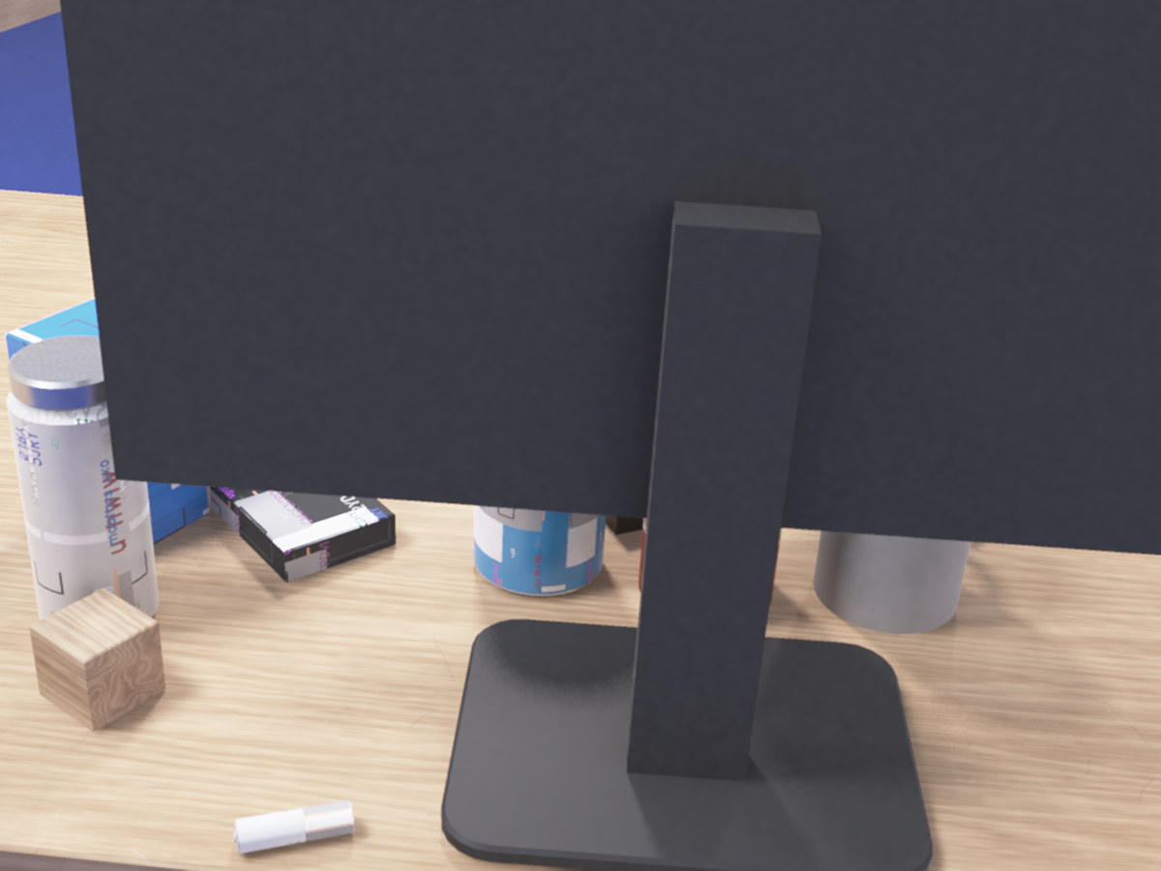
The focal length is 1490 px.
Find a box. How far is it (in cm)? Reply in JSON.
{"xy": [305, 527], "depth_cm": 83.6}
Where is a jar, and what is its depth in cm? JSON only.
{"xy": [75, 481], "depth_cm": 71.7}
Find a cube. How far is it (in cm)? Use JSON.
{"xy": [98, 658], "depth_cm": 69.6}
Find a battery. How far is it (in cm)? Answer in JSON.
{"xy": [293, 826], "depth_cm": 64.7}
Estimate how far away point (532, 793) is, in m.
0.677
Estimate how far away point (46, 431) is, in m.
0.703
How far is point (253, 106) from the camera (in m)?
0.574
